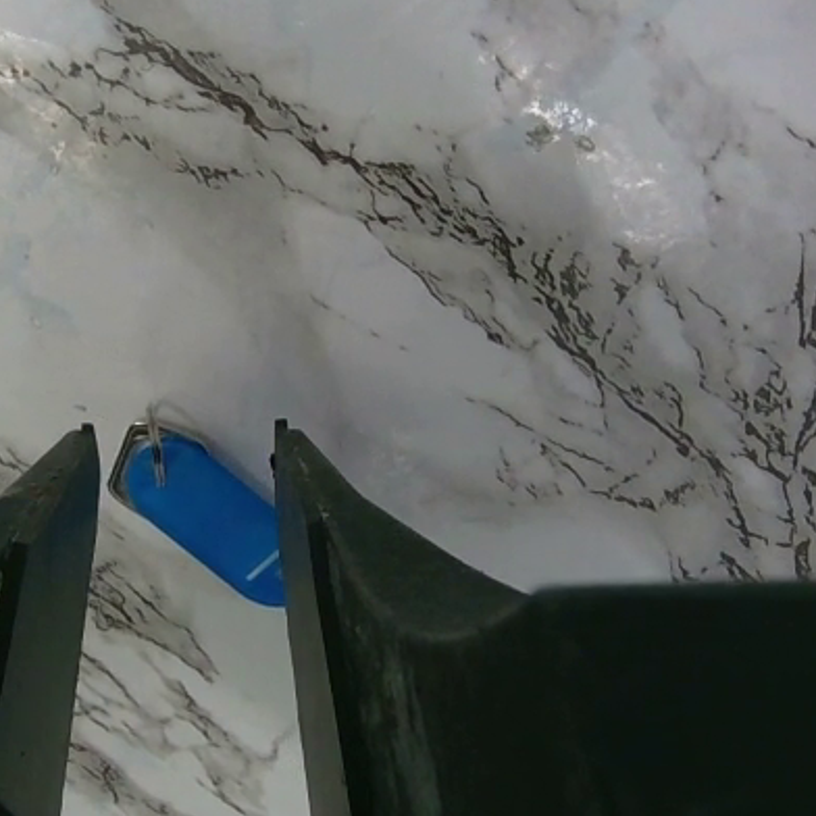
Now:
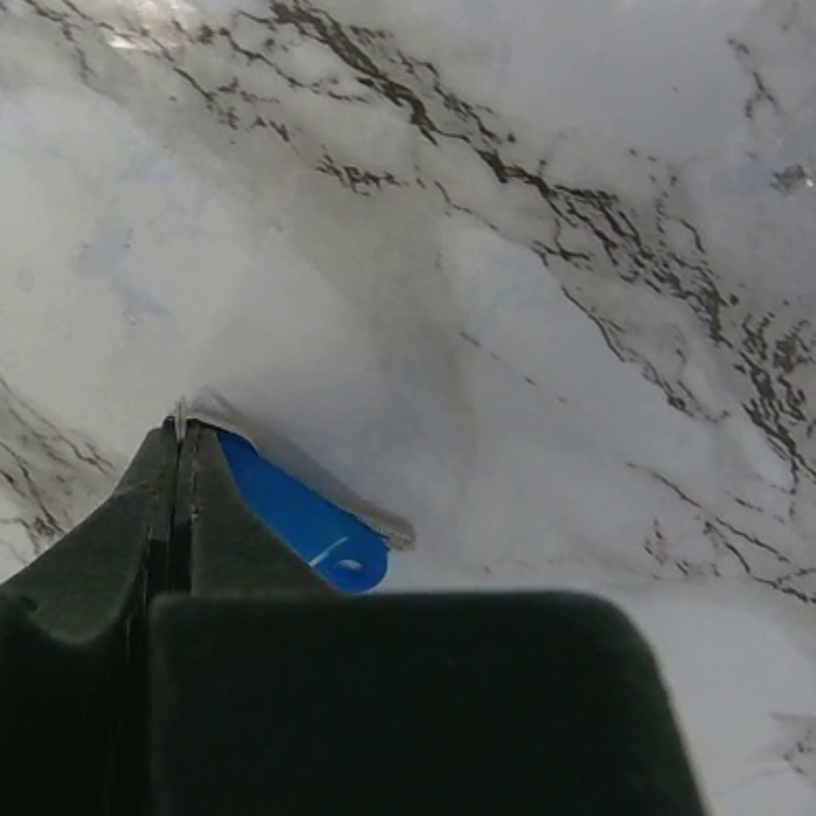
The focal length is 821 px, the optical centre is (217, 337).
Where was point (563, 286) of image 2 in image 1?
[386, 246]
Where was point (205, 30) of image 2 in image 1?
[73, 66]
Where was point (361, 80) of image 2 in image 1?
[201, 93]
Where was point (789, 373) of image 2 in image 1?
[576, 299]
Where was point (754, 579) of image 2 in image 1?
[590, 492]
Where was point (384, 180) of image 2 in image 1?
[230, 173]
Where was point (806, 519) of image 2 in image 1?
[618, 428]
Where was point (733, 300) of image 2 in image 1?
[520, 241]
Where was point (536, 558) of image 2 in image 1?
[409, 501]
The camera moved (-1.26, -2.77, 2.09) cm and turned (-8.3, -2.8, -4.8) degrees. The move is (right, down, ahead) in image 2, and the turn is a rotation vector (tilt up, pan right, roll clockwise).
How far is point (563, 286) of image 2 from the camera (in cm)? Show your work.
Match in image 1: (386, 246)
Lens distortion: small
Corrected for the turn = (386, 246) rotated by (8.3, 2.8, 4.8) degrees = (446, 138)
Disparity in y = 138 − 286 = -148 px
Pixels from centre = 138 − 337 = -199 px
Depth = (focal length × move down − pixels from centre × move ahead) / disparity = (821 × (-2.77) − (-199) × 2.09) / (-148) = (-2274.17 − (-415.91)) / (-148) = -1858.26 / (-148) = 12.6 cm
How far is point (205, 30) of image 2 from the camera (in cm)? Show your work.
Match in image 1: (73, 66)
Lens distortion: small
Corrected for the turn = (73, 66) rotated by (8.3, 2.8, 4.8) degrees = (136, -81)
Disparity in y = -81 − 30 = -111 px
Pixels from centre = -81 − 337 = -418 px
Depth = (focal length × move down − pixels from centre × move ahead) / disparity = (821 × (-2.77) − (-418) × 2.09) / (-111) = (-2274.17 − (-873.62)) / (-111) = -1400.55 / (-111) = 12.6 cm
